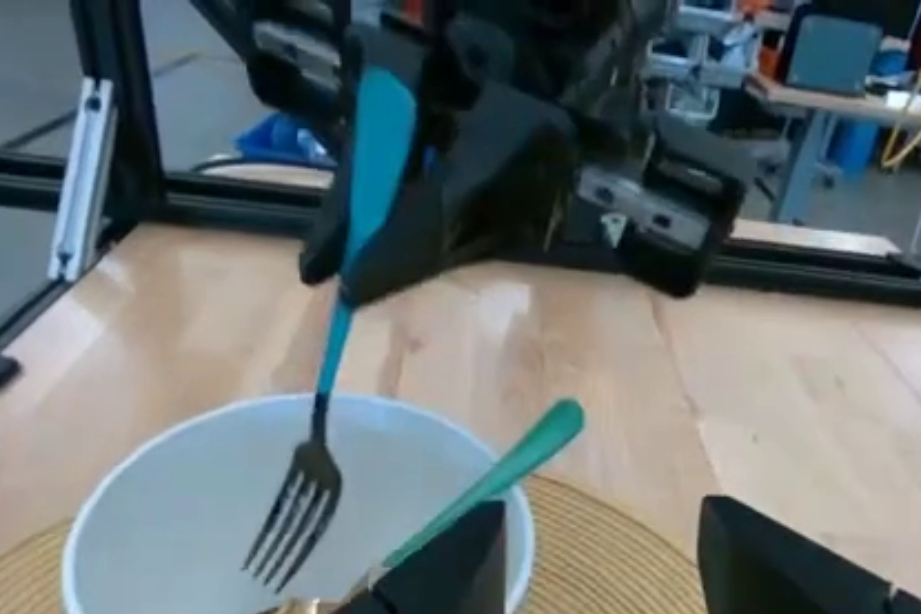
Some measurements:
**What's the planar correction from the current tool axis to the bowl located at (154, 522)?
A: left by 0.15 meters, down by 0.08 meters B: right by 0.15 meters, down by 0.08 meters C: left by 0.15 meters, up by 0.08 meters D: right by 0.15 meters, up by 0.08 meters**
A

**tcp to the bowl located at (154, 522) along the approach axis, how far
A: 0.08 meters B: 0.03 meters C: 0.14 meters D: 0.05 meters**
C

